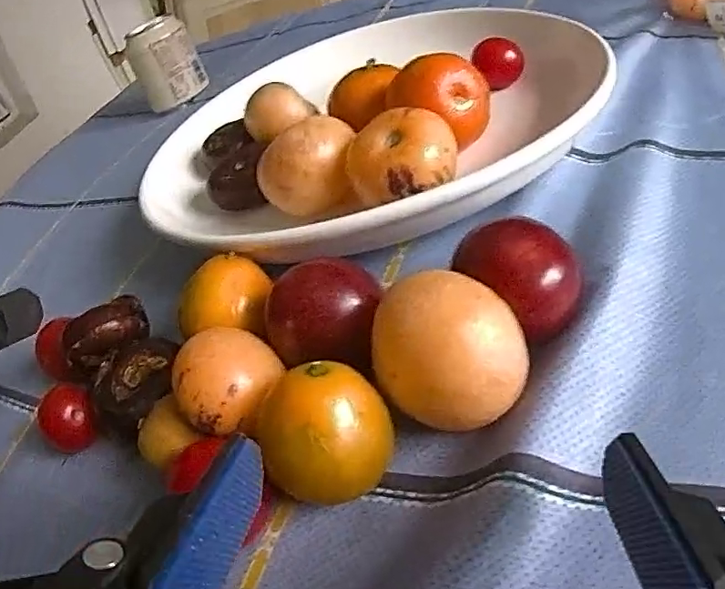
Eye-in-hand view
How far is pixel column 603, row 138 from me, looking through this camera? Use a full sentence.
The camera sees pixel column 603, row 138 at a depth of 240 millimeters.
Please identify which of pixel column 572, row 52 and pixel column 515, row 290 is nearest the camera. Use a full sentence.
Measured from the camera, the closer of pixel column 572, row 52 and pixel column 515, row 290 is pixel column 515, row 290.
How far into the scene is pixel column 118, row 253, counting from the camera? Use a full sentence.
The depth at pixel column 118, row 253 is 319 millimeters.
